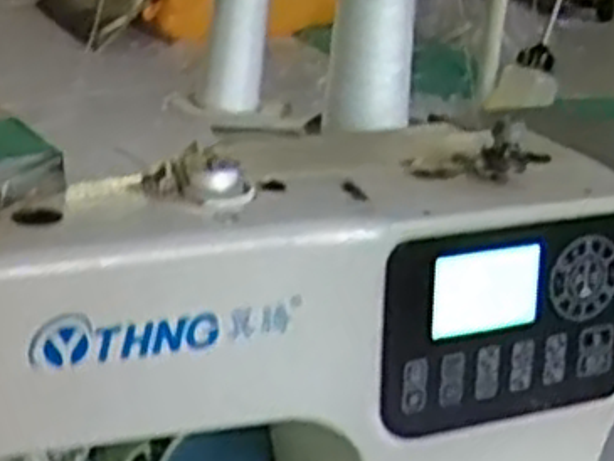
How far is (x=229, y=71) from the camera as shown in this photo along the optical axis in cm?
104.0

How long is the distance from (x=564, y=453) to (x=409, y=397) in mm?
130

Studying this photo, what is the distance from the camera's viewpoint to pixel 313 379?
0.546 metres

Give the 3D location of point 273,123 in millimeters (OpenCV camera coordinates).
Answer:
(-31, -98, 1046)

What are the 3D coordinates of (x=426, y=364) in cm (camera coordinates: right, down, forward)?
(5.8, 6.5, 56.0)

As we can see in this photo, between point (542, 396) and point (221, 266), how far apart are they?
0.663ft

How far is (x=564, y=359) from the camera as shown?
603 millimetres

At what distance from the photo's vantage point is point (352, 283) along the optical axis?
53.2cm

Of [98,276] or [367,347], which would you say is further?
[367,347]

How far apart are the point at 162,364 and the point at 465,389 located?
16.3cm

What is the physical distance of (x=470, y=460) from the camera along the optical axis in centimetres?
61.0

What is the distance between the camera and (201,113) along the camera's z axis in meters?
1.066

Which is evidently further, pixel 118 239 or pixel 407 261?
pixel 407 261

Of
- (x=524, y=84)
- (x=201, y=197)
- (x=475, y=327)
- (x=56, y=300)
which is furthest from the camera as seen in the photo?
(x=524, y=84)

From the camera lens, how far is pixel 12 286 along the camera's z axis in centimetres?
46.0

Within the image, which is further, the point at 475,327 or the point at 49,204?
the point at 475,327

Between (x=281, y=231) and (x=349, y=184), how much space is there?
0.060m

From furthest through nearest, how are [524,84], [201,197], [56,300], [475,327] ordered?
[524,84], [475,327], [201,197], [56,300]

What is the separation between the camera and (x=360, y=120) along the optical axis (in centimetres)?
100.8

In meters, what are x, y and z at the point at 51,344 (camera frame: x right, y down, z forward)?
(-0.107, 0.047, 0.477)

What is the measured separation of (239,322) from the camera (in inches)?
20.40

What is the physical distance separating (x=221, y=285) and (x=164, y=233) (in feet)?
0.113

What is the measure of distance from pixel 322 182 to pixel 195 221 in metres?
0.076
